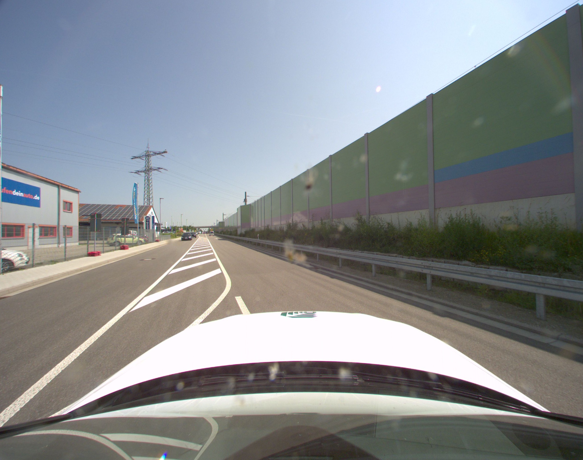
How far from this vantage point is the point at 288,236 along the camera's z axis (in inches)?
729

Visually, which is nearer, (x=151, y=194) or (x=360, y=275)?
(x=360, y=275)

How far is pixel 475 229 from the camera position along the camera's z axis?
21.2 feet

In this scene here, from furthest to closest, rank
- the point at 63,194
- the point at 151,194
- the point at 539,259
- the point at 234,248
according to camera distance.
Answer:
the point at 151,194 > the point at 63,194 > the point at 234,248 > the point at 539,259

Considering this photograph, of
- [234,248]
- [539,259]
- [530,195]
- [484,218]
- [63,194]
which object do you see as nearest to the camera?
[539,259]

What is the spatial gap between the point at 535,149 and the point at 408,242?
14.3 feet

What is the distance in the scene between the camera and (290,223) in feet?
71.5

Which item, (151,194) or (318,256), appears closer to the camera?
(318,256)

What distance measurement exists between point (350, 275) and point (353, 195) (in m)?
6.97

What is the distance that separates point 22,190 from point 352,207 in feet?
98.7

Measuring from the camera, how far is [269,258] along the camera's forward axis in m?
12.6

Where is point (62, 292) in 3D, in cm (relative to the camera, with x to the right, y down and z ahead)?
(-677, 182, 635)

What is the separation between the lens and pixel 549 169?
580 cm

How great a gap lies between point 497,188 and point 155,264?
47.7ft

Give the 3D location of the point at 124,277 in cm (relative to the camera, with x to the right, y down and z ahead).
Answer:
(-639, 179, 815)

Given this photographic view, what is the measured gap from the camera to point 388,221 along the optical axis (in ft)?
35.6

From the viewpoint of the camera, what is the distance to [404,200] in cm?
1000

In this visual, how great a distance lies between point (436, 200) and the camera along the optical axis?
8646mm

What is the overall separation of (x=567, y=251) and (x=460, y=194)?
3366 millimetres

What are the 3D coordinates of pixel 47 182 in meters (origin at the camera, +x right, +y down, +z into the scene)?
(-26.69, -4.96, 23.49)

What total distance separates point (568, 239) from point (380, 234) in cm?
552

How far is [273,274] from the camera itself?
7.95 meters

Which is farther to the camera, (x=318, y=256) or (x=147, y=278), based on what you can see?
(x=318, y=256)
